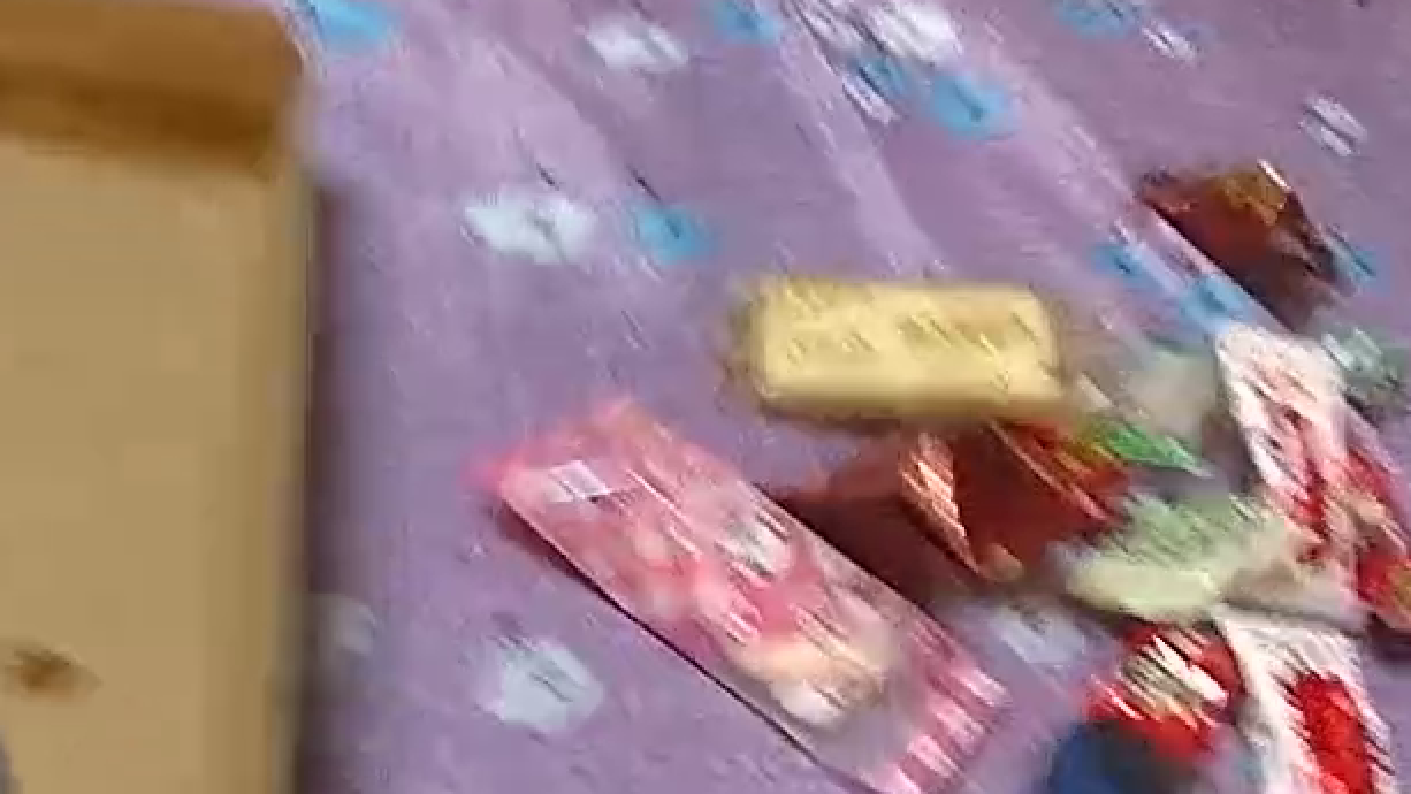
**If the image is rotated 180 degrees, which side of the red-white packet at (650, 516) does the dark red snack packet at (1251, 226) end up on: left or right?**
Left

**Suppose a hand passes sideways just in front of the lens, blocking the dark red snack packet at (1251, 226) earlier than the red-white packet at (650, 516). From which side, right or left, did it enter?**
Right

